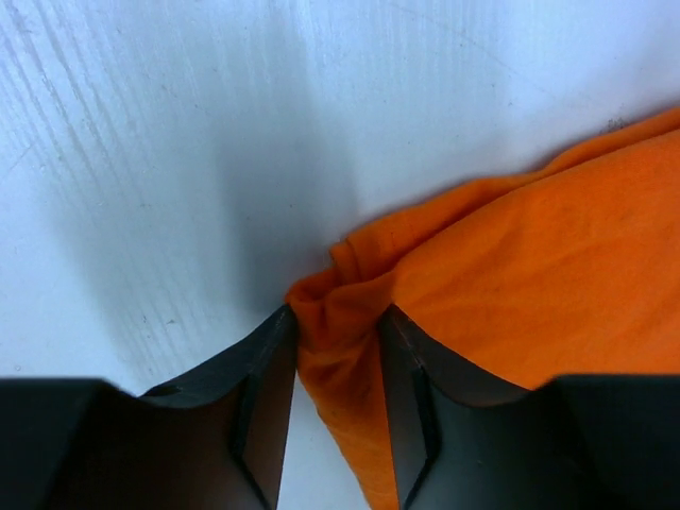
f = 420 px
From this vantage point, how far off is the spot at (x=661, y=102)? Report lengths in centimetres. Digits only. 15.4
From this vantage point, how far off is the spot at (x=169, y=66)? Report lengths in centimetres. Digits only. 10.8
From this vantage point, how far off is the spot at (x=296, y=428)? Report lengths in centimetres. Digits only. 17.7
From this vantage point, how far off is the spot at (x=585, y=47)? Report lengths in centimetres. Digits only. 13.6
From this vantage point, how far off is the spot at (x=74, y=233)? Report lengths in centimetres. Digits only. 12.0
From this vantage point, how far off is the spot at (x=679, y=136)? Report lengths in centimetres. Digits only. 13.8
depth of the spot at (x=377, y=81)
Report lengths in centimetres. Digits only. 12.4
